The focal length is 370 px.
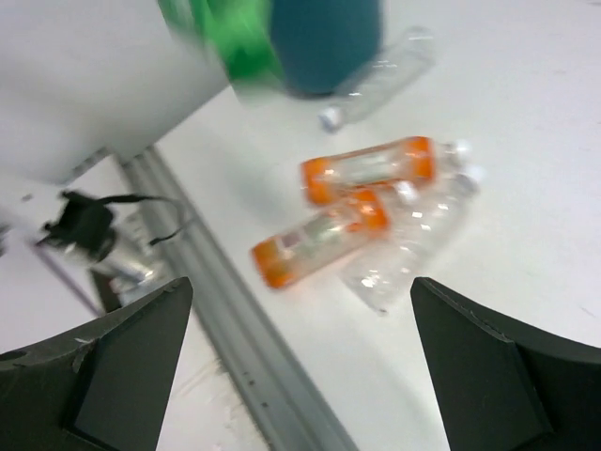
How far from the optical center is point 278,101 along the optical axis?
682 millimetres

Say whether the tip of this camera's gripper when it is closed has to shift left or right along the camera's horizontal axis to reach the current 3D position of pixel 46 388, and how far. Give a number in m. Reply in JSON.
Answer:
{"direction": "left", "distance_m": 0.046}

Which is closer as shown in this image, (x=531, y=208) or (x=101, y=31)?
(x=531, y=208)

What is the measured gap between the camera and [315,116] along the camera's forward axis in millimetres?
633

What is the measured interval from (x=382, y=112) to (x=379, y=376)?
39.7 cm

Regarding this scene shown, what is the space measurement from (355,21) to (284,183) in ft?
0.846

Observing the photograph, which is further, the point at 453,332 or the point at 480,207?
the point at 480,207

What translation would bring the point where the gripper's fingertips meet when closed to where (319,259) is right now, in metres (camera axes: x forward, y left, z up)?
(0.310, -0.020, -0.016)

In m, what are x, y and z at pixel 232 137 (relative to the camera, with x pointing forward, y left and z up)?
(0.677, 0.133, 0.166)

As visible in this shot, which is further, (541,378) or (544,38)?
(544,38)

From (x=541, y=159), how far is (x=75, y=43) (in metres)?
0.792

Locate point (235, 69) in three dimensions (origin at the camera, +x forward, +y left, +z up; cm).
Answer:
(18.8, 3.6, 8.1)

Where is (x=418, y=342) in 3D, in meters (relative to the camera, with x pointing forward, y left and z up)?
(0.410, -0.126, -0.128)

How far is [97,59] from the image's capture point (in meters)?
0.705

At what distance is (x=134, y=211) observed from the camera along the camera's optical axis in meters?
0.652

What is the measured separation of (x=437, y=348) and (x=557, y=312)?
0.343m

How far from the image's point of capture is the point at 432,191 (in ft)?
1.618

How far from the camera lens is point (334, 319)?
45.3 cm

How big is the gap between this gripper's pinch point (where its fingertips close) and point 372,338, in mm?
309

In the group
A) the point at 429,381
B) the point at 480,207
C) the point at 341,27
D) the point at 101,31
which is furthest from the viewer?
the point at 101,31

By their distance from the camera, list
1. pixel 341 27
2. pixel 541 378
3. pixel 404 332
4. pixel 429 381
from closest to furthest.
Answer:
pixel 541 378 < pixel 429 381 < pixel 404 332 < pixel 341 27

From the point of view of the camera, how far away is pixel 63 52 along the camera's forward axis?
2.191 ft

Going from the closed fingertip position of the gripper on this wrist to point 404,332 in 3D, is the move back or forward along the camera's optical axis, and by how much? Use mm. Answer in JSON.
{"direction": "forward", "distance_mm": 271}

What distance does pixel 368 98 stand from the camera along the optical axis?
0.603 metres

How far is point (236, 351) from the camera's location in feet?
1.568

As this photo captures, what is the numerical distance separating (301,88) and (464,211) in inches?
13.59

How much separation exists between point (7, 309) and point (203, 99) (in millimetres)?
581
